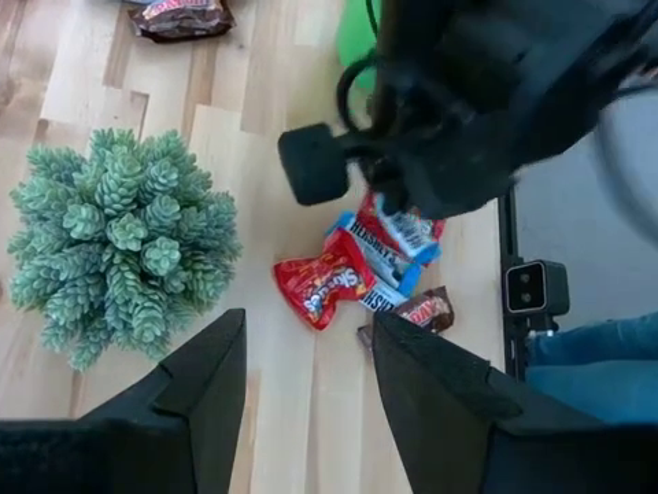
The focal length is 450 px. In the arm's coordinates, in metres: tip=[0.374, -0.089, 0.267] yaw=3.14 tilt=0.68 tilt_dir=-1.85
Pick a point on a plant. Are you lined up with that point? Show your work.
Plant: at (125, 247)
Spot straight below the gripper: (214, 372)
Offset right in the image ~ -0.062 m
Offset up in the image ~ 0.059 m
Image right, in the arm's axes = (cos(yaw), sin(yaw)) = (cos(3.14), sin(3.14)) = (-1.000, 0.002)
Image up, in the arm's axes = (-sin(yaw), cos(yaw)) = (-0.002, -1.000)
Move = offset right * image right + offset up * image up = -0.062 * (-1.000, 0.002) + 0.059 * (-0.002, -1.000) = (0.062, -0.059) m
New position = tip + move = (0.374, -0.089) + (0.062, -0.059) = (0.436, -0.148) m
Length of the move = sqrt(0.062**2 + (-0.059)**2) = 0.086 m
Lined up (within 0.02 m)? 0.086 >= 0.02, so no
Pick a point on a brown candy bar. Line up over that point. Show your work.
Brown candy bar: at (427, 309)
Spot straight below the gripper: (214, 372)
Offset right in the image ~ 0.182 m
Offset up in the image ~ 0.052 m
Image right, in the arm's axes = (cos(yaw), sin(yaw)) = (cos(3.14), sin(3.14)) = (-1.000, 0.002)
Image up, in the arm's axes = (-sin(yaw), cos(yaw)) = (-0.002, -1.000)
Move = offset right * image right + offset up * image up = 0.182 * (-1.000, 0.002) + 0.052 * (-0.002, -1.000) = (-0.182, -0.052) m
New position = tip + move = (0.374, -0.089) + (-0.182, -0.052) = (0.192, -0.141) m
Length of the move = sqrt((-0.182)**2 + (-0.052)**2) = 0.189 m
Lined up before the move (within 0.02 m)? 0.189 >= 0.02, so no
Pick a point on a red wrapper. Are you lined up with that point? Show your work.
Red wrapper: at (329, 279)
Spot straight below the gripper: (214, 372)
Offset right in the image ~ 0.093 m
Offset up in the image ~ 0.075 m
Image right, in the arm's axes = (cos(yaw), sin(yaw)) = (cos(3.14), sin(3.14)) = (-1.000, 0.002)
Image up, in the arm's axes = (-sin(yaw), cos(yaw)) = (-0.002, -1.000)
Move = offset right * image right + offset up * image up = 0.093 * (-1.000, 0.002) + 0.075 * (-0.002, -1.000) = (-0.093, -0.075) m
New position = tip + move = (0.374, -0.089) + (-0.093, -0.075) = (0.281, -0.164) m
Length of the move = sqrt((-0.093)**2 + (-0.075)**2) = 0.119 m
Lined up (within 0.02 m)? 0.119 >= 0.02, so no
